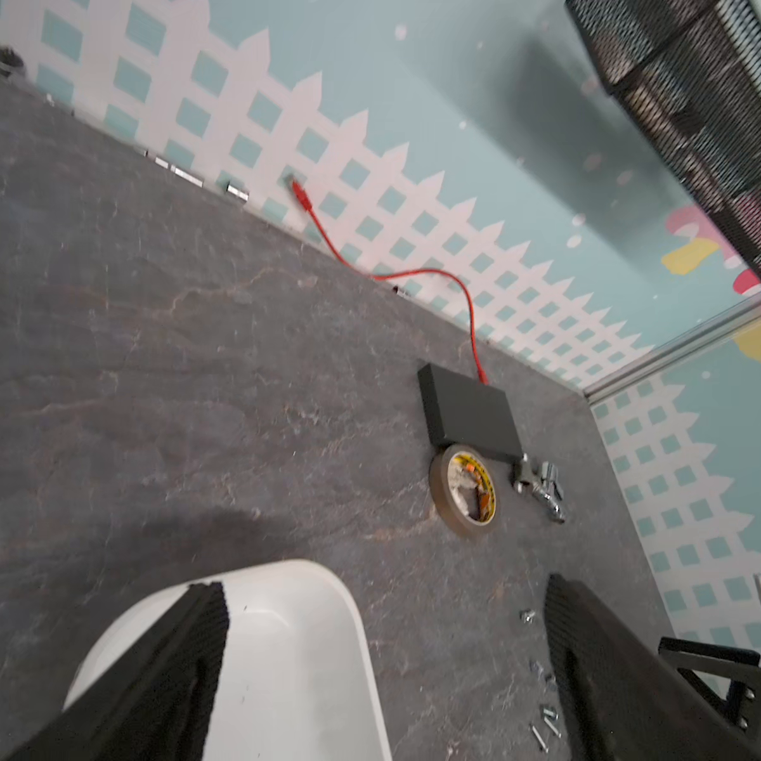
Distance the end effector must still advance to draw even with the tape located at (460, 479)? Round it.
approximately 33 centimeters
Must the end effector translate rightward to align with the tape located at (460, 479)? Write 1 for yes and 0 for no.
1
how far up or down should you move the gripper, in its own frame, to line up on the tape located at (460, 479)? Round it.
25 centimeters down
